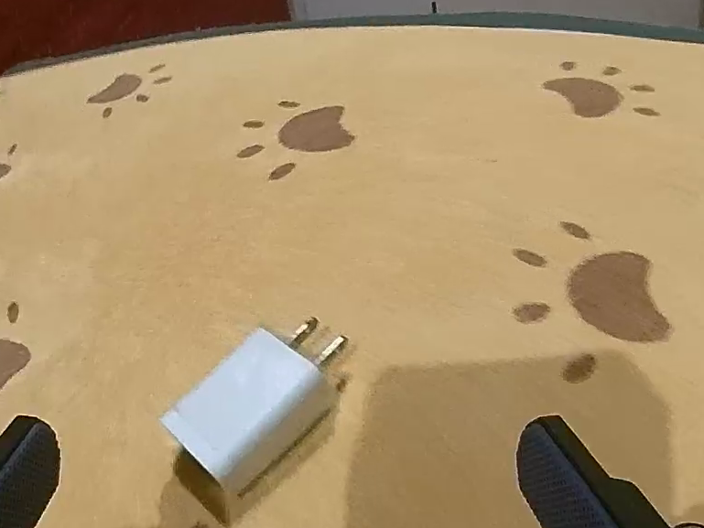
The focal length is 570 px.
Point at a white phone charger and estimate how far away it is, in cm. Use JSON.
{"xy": [265, 392], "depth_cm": 15.4}
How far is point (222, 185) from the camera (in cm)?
26.3
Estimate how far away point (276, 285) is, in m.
0.211
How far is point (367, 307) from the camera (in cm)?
19.5
